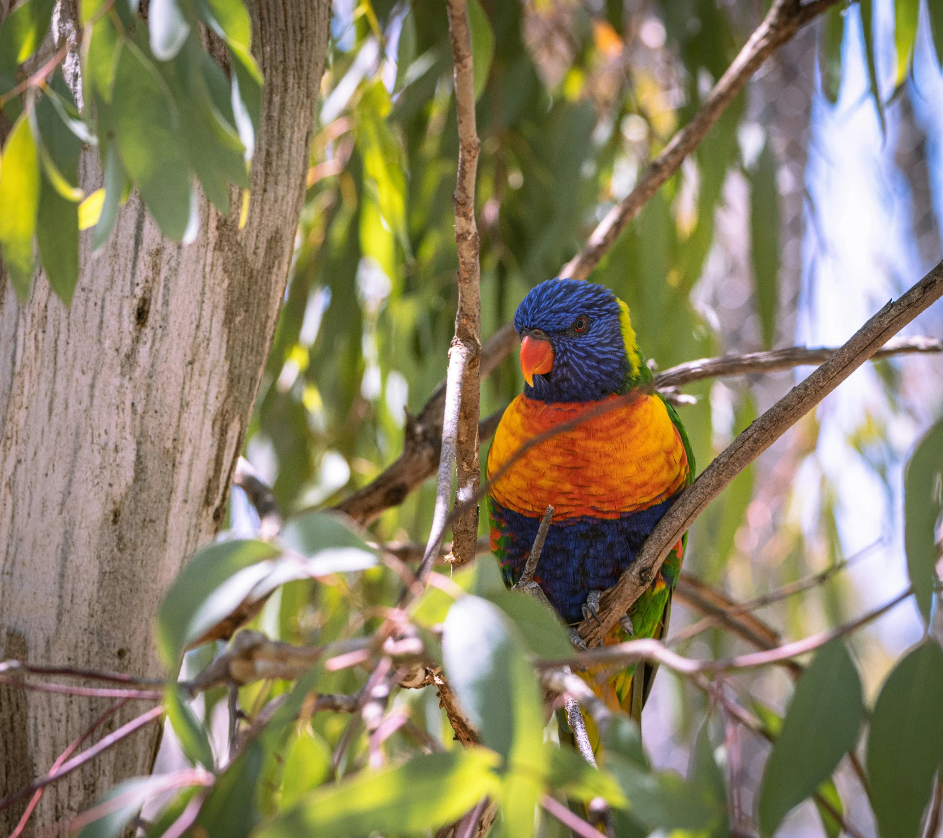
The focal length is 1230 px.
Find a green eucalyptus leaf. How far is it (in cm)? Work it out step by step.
Location: (765, 240)
Opposite edges: (767, 142), (767, 348)
Apparent span = 348 - 142 = 206 px
True span ≈ 13.0 cm
Distance from the camera = focal length * true span / apparent span = 1230 * 13.0 / 206 = 77.6 cm
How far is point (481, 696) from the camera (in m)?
0.360
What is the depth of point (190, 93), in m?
0.421
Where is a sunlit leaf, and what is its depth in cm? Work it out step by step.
Location: (392, 797)
Opposite edges: (258, 833), (496, 775)
Apparent span = sqrt((496 - 258)^2 + (833 - 775)^2) = 245 px
True span ≈ 7.2 cm
Distance from the camera = focal length * true span / apparent span = 1230 * 7.2 / 245 = 36.1 cm
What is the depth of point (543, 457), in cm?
64.8
